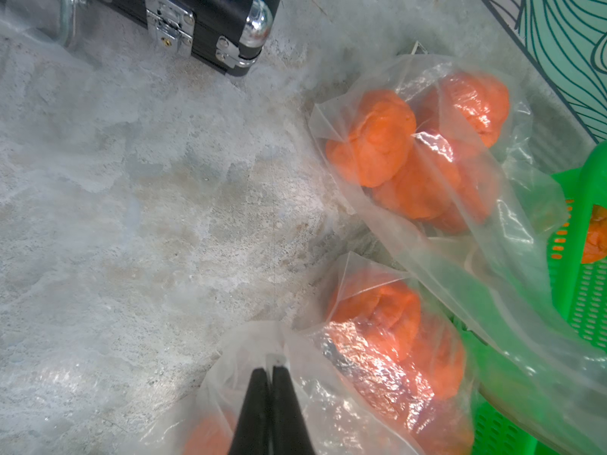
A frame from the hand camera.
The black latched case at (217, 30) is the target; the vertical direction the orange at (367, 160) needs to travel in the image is up.
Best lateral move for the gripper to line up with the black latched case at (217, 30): left.
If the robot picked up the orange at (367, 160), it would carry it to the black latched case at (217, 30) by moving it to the left in the frame.
